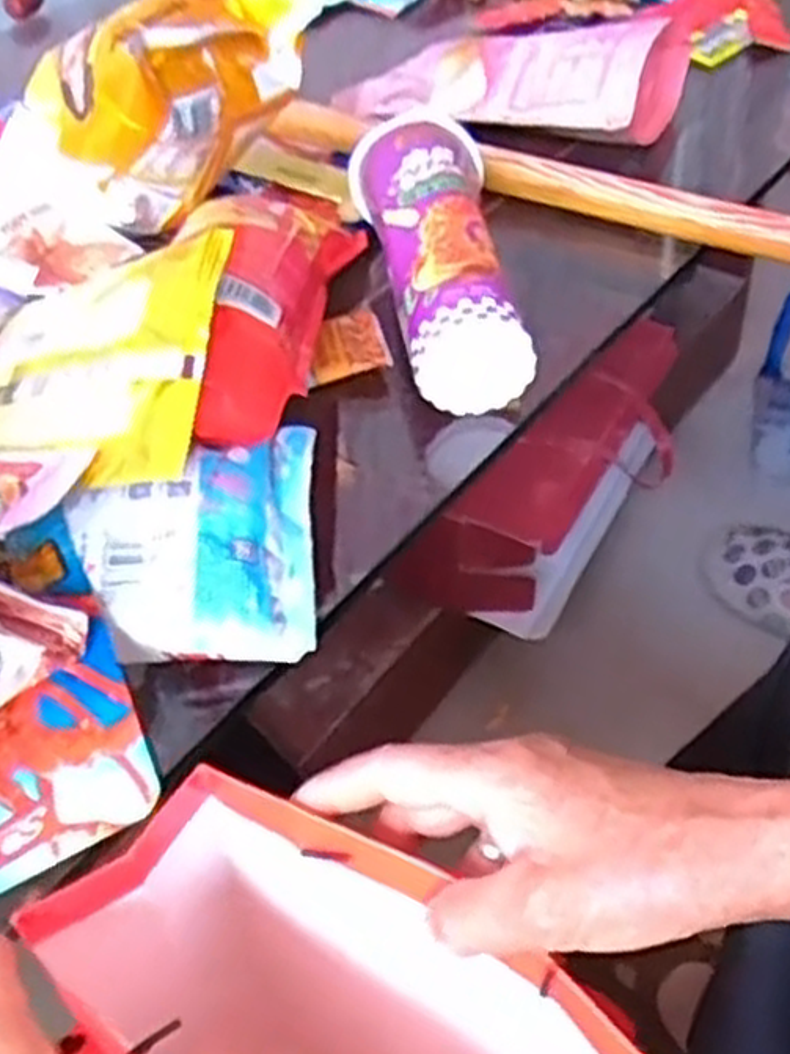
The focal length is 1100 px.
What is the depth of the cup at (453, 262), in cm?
55.9
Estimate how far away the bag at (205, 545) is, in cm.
43.6
